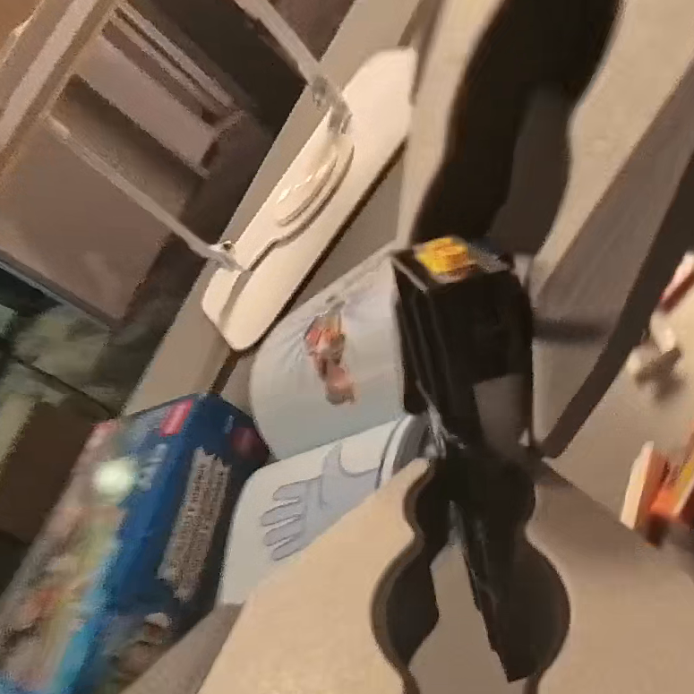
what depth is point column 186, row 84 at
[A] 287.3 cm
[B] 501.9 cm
B

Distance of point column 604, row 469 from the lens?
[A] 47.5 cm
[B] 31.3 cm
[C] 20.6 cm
C

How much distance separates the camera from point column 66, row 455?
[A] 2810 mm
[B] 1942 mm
A

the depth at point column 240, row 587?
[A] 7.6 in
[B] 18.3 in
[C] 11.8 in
C

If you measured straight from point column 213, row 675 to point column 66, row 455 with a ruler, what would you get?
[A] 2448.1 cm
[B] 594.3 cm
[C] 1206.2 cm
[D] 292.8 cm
D

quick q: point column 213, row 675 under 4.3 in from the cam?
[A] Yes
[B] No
A

